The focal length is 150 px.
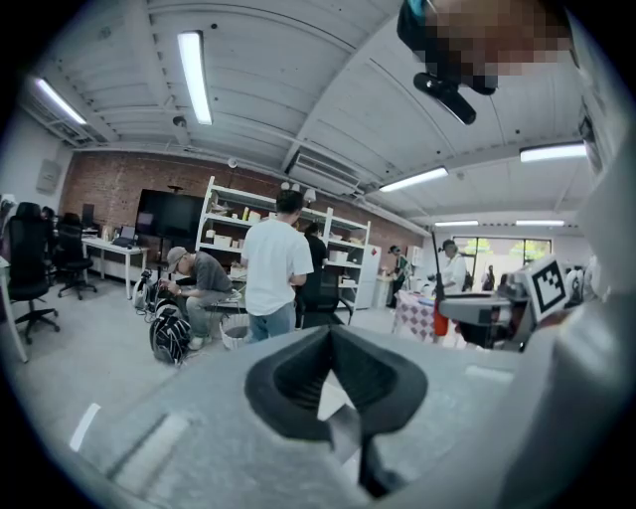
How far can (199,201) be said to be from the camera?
1843 mm

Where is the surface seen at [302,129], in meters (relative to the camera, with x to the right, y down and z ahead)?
(-0.293, -1.624, 1.638)

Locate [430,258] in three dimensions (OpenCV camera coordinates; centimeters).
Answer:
(395.1, 21.6, 494.7)

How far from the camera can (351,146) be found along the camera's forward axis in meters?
2.091

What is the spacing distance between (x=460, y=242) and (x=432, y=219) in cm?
167.8

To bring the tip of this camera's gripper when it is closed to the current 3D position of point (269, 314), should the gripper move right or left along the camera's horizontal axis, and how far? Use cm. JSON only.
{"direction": "left", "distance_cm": 37.3}

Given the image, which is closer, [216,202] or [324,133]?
[324,133]

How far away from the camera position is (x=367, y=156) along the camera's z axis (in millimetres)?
2270

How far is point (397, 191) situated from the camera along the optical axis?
10.510 feet

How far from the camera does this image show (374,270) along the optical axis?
341.1cm

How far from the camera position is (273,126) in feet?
5.772

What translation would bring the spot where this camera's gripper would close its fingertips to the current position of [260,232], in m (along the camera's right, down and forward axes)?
(-0.421, -0.190, 0.811)

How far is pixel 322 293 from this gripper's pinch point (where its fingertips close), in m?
1.709

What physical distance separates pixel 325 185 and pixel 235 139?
1.931 meters

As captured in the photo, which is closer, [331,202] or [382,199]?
[331,202]

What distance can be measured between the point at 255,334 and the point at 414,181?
2905 millimetres

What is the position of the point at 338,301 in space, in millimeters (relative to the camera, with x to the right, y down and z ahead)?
(167, 601, 1804)

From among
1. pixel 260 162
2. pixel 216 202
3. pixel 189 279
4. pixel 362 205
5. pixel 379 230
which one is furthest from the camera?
pixel 379 230

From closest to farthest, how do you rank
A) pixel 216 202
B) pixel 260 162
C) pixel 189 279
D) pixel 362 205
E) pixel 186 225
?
pixel 189 279 → pixel 186 225 → pixel 216 202 → pixel 260 162 → pixel 362 205

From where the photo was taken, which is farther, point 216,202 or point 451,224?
point 451,224

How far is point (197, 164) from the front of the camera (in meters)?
2.038

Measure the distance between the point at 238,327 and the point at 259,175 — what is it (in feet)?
8.817

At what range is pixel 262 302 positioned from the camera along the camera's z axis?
0.896m

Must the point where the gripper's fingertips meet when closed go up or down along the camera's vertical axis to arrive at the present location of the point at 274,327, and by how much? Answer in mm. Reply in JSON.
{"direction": "down", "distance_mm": 464}

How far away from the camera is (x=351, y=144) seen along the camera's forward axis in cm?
204.0

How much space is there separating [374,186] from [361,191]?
620 millimetres

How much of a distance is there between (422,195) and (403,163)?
1.348 m
